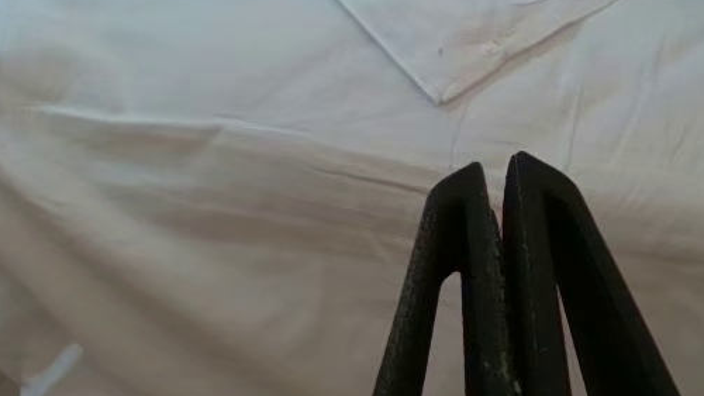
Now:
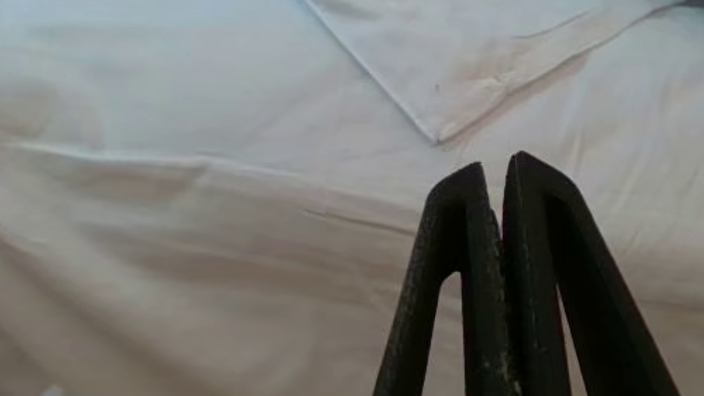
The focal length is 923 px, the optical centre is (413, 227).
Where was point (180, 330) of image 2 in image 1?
[195, 286]
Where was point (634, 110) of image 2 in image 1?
[627, 73]
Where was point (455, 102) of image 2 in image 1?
[457, 65]
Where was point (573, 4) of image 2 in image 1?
out of view
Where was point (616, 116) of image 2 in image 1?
[610, 78]
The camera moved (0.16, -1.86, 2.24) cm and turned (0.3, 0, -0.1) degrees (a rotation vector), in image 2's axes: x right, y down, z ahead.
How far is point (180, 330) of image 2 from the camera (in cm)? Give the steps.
Same point in image 1: (195, 286)
Lens distortion: small
With the camera's turn undone = (195, 286) rotated by (-0.3, 0, 0.1) degrees = (195, 290)
Shift in y = 290 - 330 = -40 px
Pixels from centre = 290 - 227 = 63 px
Depth = (focal length × move down - pixels from centre × move ahead) / shift = (923 × (-1.86) - 63 × 2.24) / (-40) = (-1716.78 - 141.12) / (-40) = -1857.9 / (-40) = 46.4 cm
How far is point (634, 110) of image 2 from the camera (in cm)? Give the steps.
Same point in image 1: (627, 73)
Lens distortion: small
With the camera's turn undone = (627, 73) rotated by (-0.3, 0, 0.1) degrees = (627, 78)
Shift in y = 78 - 110 = -32 px
Pixels from centre = 78 - 227 = -149 px
Depth = (focal length × move down - pixels from centre × move ahead) / shift = (923 × (-1.86) - (-149) × 2.24) / (-32) = (-1716.78 - (-333.76)) / (-32) = -1383.02 / (-32) = 43.2 cm
